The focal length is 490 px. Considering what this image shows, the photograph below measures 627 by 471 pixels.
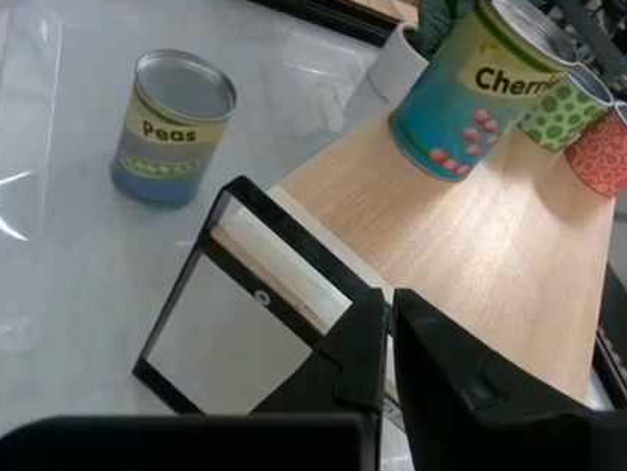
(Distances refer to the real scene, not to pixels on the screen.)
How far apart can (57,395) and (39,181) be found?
15.4 centimetres

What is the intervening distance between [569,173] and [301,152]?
253 mm

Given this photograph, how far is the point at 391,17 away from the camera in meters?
0.777

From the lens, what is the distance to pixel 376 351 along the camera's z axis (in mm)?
74

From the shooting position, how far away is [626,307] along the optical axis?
7.153 feet

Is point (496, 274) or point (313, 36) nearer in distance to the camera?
point (496, 274)

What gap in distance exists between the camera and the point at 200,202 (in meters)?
0.406

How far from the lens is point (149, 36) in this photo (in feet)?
1.646

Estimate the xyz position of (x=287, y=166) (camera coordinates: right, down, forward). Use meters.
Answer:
(-0.023, -0.067, 0.479)

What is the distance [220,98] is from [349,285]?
0.699 feet

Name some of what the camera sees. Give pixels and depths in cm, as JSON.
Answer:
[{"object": "green-dotted can", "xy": [566, 107], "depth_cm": 38.6}, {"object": "red can", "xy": [618, 151], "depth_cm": 38.5}]

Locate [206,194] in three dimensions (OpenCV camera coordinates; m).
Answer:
(-0.087, -0.034, 0.414)

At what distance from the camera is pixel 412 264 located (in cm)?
24.9

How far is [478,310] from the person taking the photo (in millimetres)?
251

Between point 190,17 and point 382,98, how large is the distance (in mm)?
252

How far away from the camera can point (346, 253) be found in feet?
0.763

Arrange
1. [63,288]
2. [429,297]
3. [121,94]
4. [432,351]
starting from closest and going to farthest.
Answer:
[432,351] → [429,297] → [63,288] → [121,94]

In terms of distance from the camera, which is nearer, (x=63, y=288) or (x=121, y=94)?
(x=63, y=288)
